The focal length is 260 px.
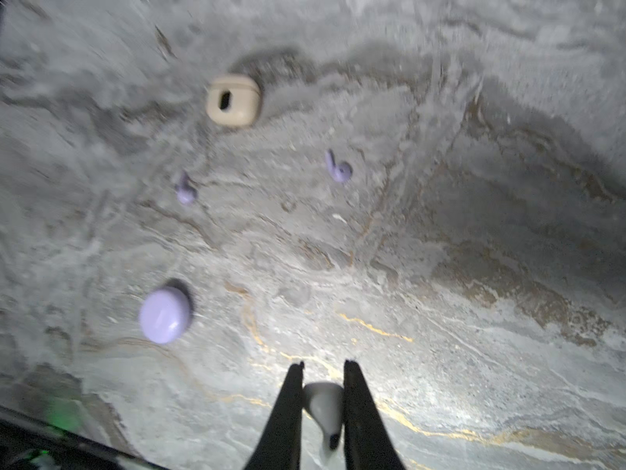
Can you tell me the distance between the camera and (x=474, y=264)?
20.8 cm

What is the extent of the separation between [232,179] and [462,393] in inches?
10.59

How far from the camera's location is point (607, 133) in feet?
0.627

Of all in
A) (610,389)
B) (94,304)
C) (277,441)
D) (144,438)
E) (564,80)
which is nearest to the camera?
(277,441)

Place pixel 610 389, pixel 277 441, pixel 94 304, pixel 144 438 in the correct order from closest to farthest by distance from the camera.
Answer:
pixel 277 441, pixel 610 389, pixel 144 438, pixel 94 304

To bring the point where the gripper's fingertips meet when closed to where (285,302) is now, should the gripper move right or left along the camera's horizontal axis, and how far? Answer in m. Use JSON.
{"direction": "left", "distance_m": 0.028}

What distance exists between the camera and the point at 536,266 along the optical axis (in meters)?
0.197

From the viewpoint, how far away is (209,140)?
28.1cm

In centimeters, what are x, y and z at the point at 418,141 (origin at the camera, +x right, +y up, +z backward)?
(9.3, 7.8, -22.6)

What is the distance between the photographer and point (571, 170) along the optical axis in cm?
19.5

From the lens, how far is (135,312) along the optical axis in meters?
0.286

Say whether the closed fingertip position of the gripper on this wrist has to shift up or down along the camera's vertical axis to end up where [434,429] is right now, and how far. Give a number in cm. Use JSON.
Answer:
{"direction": "down", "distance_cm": 9.5}

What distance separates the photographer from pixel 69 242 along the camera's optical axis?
1.041 ft

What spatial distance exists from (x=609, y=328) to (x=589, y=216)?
0.251ft

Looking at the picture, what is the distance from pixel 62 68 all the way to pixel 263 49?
28.2cm

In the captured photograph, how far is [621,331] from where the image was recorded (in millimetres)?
180

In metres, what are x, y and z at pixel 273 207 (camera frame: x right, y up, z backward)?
(-0.039, 0.025, -0.256)

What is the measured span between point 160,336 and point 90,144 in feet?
0.778

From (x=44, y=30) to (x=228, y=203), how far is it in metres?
0.372

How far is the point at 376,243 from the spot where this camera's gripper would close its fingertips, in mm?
149

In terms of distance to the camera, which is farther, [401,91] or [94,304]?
[94,304]

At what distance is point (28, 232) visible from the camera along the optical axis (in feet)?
1.101

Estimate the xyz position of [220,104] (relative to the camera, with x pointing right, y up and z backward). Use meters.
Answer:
(-0.090, 0.118, -0.254)

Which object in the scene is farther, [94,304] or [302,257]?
[94,304]

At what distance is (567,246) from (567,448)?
13.5 centimetres

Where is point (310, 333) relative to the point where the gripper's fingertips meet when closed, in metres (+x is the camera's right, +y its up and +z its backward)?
(-0.005, -0.034, -0.142)
